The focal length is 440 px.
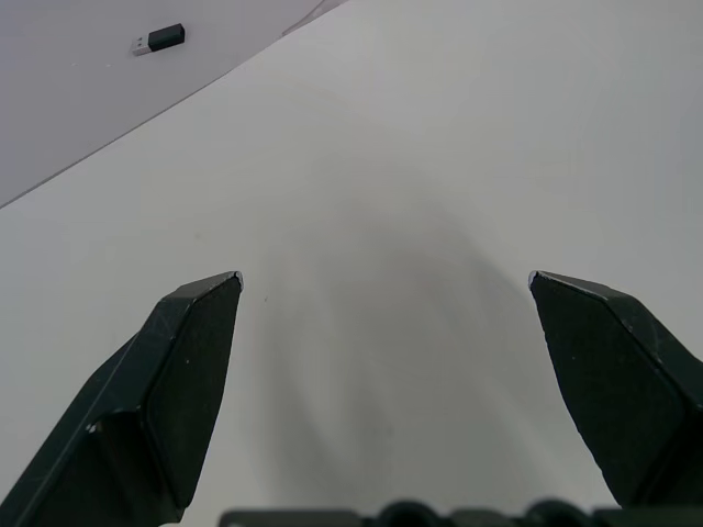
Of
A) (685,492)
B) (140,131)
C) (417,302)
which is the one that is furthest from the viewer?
(140,131)

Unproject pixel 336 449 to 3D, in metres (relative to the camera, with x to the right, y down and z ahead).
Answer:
(-0.004, 0.052, 0.121)

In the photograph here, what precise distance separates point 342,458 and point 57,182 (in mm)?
183

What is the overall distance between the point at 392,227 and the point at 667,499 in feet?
0.349

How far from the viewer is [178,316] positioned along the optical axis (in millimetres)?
71

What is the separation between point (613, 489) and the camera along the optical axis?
0.071 meters

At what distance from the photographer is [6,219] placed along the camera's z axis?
19.6cm

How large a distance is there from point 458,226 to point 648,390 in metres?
0.090

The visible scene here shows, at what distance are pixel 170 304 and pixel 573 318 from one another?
76mm

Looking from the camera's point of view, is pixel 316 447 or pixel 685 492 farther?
pixel 316 447

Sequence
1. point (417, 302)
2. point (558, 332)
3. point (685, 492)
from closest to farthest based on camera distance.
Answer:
point (685, 492), point (558, 332), point (417, 302)

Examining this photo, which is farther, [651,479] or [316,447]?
[316,447]

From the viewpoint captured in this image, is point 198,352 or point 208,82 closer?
point 198,352

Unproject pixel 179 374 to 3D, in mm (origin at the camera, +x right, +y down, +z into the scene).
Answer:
(-27, 17, 67)

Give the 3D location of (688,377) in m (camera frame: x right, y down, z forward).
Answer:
(0.049, 0.016, 0.062)

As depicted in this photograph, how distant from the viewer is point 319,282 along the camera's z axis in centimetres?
14.7

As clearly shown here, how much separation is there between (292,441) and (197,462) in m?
0.053

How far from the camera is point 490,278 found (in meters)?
0.135

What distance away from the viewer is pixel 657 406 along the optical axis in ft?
0.205

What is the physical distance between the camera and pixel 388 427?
12.0 cm

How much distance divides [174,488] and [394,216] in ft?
0.364

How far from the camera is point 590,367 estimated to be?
79mm

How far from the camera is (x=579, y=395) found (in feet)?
0.267
